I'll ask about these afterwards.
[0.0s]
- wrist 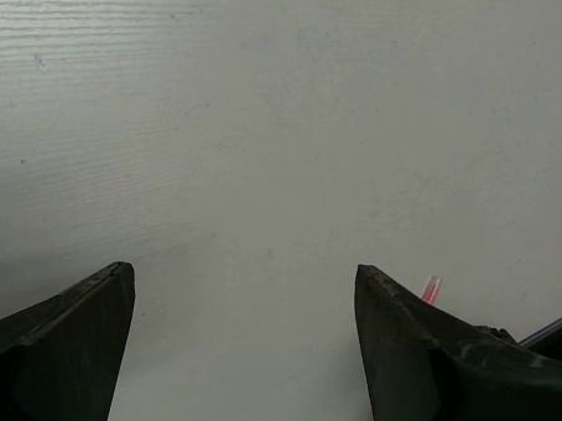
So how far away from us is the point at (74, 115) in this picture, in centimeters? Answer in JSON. {"result_cm": 25.9}
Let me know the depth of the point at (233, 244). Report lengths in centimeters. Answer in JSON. {"result_cm": 33.2}
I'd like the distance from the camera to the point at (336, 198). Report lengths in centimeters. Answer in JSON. {"result_cm": 37.6}
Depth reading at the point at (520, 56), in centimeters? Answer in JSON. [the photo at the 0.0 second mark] {"result_cm": 47.1}
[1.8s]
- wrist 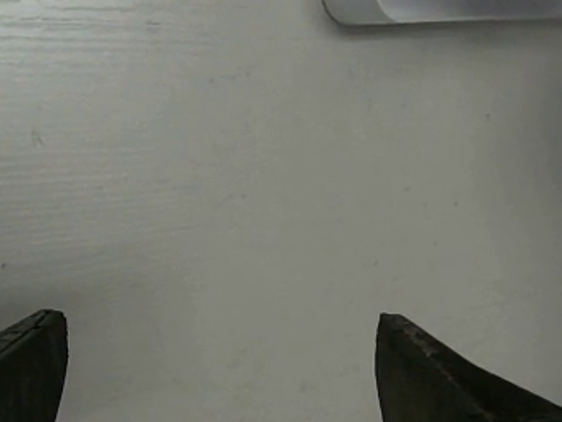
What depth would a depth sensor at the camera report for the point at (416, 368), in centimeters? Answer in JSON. {"result_cm": 11.4}
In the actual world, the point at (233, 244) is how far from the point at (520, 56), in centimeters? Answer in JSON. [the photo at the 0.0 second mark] {"result_cm": 34.0}
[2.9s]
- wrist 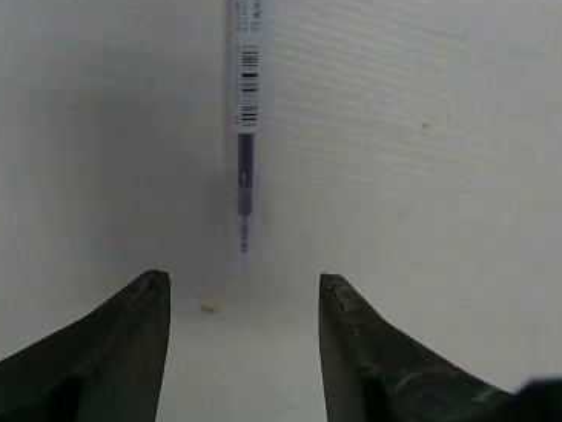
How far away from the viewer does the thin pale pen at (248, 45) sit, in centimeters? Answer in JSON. {"result_cm": 17.4}
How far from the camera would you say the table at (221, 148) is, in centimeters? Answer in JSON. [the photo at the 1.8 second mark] {"result_cm": 29.6}
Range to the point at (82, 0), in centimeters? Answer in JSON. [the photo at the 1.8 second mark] {"result_cm": 25.1}
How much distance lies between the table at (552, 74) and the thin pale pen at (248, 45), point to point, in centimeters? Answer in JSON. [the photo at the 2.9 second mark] {"result_cm": 9.5}
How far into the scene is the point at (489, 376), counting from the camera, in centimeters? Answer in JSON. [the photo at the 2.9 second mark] {"result_cm": 25.4}
